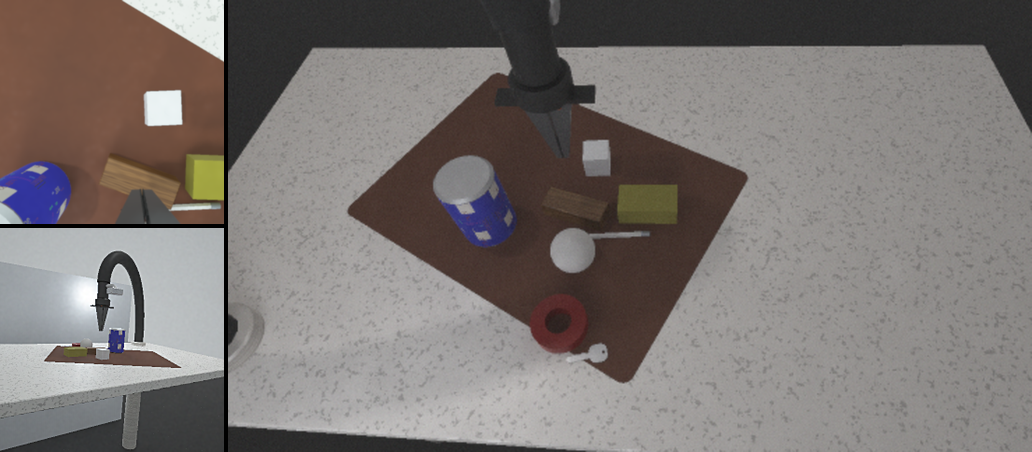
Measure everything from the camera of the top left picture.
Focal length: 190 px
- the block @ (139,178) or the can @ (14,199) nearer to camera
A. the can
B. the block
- A
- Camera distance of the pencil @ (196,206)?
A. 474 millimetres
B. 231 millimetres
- B
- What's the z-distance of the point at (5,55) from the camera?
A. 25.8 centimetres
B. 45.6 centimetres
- A
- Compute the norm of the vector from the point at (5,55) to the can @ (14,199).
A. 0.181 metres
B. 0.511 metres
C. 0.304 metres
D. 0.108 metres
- A
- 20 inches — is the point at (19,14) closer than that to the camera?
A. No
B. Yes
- B
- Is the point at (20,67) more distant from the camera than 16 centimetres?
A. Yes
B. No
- A
